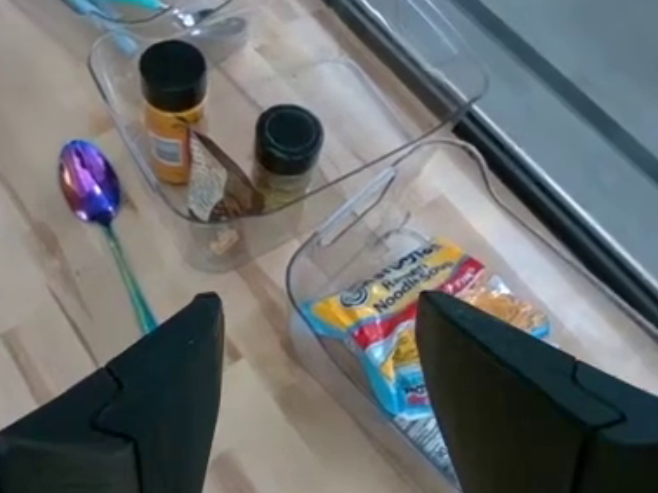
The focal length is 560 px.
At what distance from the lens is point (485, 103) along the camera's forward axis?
1.75 metres

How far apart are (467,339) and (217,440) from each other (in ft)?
1.05

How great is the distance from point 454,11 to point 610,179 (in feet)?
2.41

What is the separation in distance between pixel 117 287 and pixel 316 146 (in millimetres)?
180

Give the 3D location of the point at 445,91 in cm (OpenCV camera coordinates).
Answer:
(10.5, -14.3, 52.5)

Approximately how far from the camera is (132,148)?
0.46m

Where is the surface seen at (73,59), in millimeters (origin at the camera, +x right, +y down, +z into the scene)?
(-229, -167, 484)

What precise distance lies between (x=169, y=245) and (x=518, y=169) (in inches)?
11.91

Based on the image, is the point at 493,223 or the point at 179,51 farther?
the point at 493,223

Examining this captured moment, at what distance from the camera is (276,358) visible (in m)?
0.41

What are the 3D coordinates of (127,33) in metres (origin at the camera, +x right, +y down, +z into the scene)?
(-0.187, -0.198, 0.506)

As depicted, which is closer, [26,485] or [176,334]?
[26,485]

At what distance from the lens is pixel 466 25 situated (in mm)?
1881

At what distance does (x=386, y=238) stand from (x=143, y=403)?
15.99 inches

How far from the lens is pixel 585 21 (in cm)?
198.5

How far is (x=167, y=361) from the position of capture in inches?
2.97

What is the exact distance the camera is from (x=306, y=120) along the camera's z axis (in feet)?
1.20

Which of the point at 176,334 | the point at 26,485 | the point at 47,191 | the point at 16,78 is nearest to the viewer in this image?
the point at 26,485

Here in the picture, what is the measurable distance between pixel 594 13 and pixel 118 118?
2.02 m

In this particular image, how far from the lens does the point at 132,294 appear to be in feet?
1.33

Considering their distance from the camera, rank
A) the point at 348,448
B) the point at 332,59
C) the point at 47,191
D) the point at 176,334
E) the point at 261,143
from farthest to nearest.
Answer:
the point at 332,59 → the point at 47,191 → the point at 348,448 → the point at 261,143 → the point at 176,334

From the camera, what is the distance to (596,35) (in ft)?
6.44
